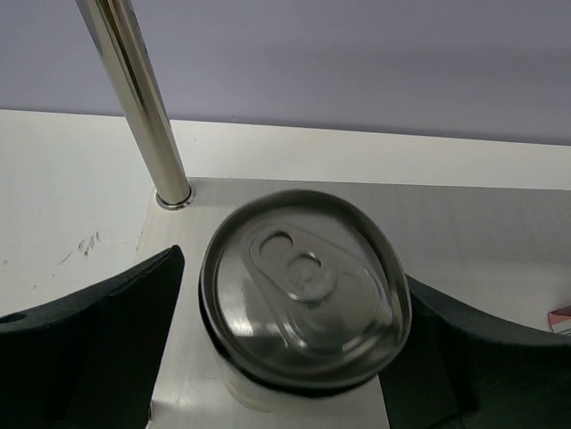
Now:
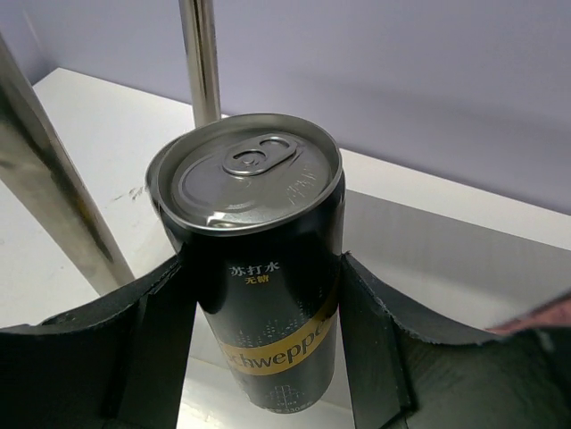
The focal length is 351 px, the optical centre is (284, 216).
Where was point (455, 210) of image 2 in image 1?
[455, 168]
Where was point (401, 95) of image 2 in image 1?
[374, 51]
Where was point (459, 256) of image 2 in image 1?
[492, 229]
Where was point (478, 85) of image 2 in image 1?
[462, 21]
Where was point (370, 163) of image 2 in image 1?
[350, 137]
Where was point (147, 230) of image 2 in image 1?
hidden
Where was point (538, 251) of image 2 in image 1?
[570, 199]
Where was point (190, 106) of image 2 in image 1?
[123, 118]
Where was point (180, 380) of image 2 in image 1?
on the gripper
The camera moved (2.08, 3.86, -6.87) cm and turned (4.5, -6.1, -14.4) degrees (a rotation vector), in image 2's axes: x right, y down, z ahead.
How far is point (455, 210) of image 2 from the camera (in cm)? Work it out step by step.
Same point in image 1: (455, 168)
Lens distortion: small
Corrected for the turn = (455, 168) rotated by (-4.5, 6.1, 14.4) degrees = (507, 245)
Parallax in x = 507 - 455 = 52 px
Pixels from centre = 507 - 284 = 223 px
Depth = (focal length × move right - pixels from centre × move ahead) / parallax = (351 × 2.08 - 223 × (-6.87)) / 52 = (730.08 - (-1532.01)) / 52 = 2262.09 / 52 = 43.5 cm
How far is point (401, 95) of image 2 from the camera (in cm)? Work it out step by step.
Same point in image 1: (374, 51)
Lens distortion: small
Corrected for the turn = (374, 51) rotated by (-4.5, 6.1, 14.4) degrees = (447, 110)
Parallax in x = 447 - 401 = 46 px
Pixels from centre = 447 - 284 = 163 px
Depth = (focal length × move right - pixels from centre × move ahead) / parallax = (351 × 2.08 - 163 × (-6.87)) / 46 = (730.08 - (-1119.81)) / 46 = 1849.89 / 46 = 40.2 cm
